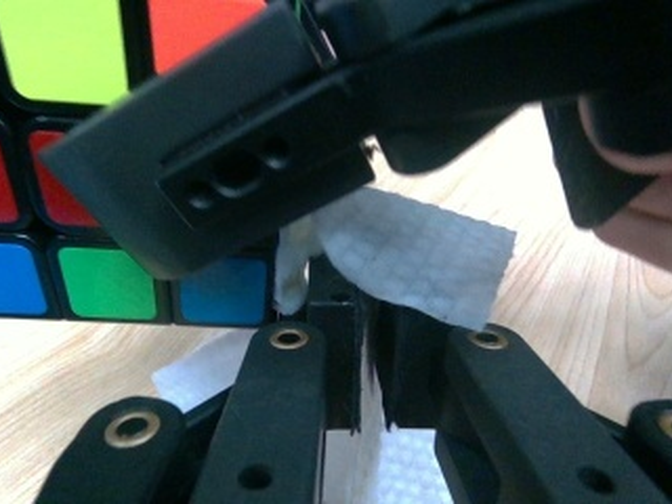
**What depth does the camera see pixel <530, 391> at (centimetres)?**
7.1

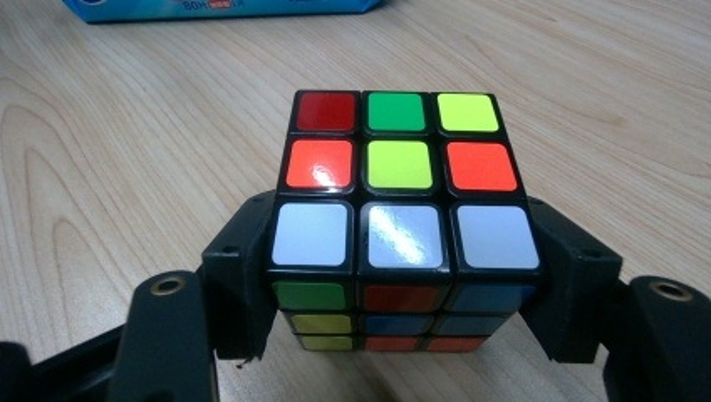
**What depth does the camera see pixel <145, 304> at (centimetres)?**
6.0

